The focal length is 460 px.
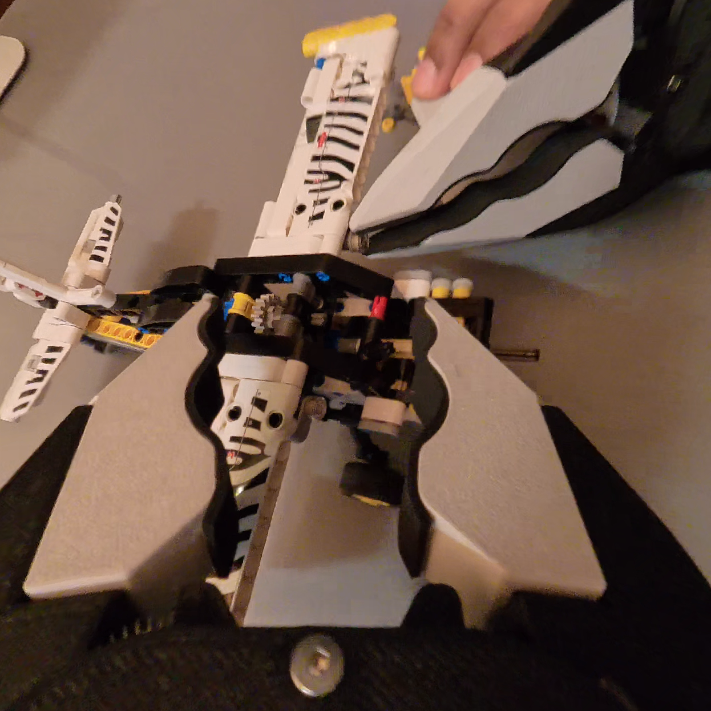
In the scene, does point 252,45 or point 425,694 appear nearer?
point 425,694

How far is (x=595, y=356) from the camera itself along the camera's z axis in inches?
9.60

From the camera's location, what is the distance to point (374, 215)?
159mm

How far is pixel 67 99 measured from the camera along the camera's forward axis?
1.102ft

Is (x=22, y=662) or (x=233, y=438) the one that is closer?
(x=22, y=662)

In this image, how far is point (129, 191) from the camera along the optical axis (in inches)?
11.85

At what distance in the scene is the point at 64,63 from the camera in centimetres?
35.0

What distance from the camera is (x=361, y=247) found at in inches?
6.65

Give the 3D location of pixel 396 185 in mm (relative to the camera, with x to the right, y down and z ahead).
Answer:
(13, -57, 154)

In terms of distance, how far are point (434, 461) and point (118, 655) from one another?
5.3 centimetres

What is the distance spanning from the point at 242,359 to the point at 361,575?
12.5cm

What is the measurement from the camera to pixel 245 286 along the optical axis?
16.6 centimetres

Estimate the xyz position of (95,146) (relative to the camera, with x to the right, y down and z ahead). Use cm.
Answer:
(-18.8, -15.0, 31.7)

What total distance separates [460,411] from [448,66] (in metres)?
0.14

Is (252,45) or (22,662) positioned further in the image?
(252,45)

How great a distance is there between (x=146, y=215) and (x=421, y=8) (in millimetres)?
253

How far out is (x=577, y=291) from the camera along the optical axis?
25.7 centimetres

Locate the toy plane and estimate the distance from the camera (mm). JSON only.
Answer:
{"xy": [294, 319], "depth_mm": 154}

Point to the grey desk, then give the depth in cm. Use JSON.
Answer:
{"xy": [146, 52], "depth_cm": 34.7}
